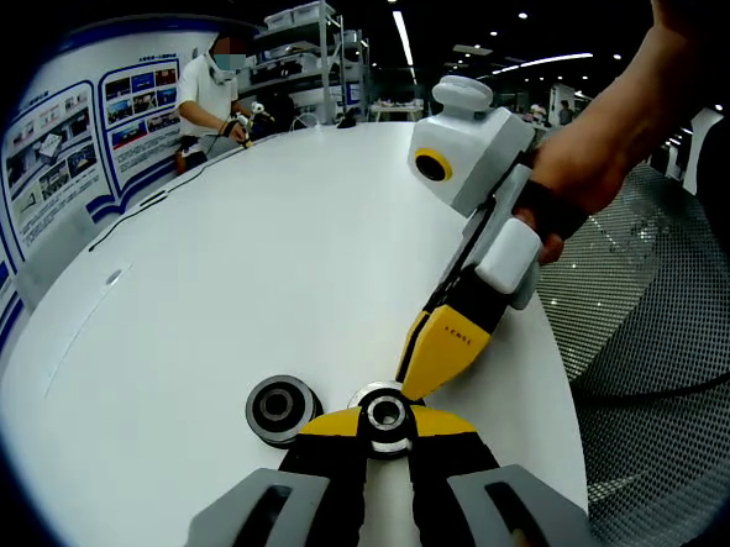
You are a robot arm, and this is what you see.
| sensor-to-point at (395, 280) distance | 22.6 centimetres |
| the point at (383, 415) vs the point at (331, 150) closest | the point at (383, 415) |
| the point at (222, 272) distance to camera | 26.2 centimetres |
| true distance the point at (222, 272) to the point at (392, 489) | 26.2 centimetres |
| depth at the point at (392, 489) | 9.8 centimetres |
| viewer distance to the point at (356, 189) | 41.6 centimetres |
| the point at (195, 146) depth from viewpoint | 113.4 centimetres |
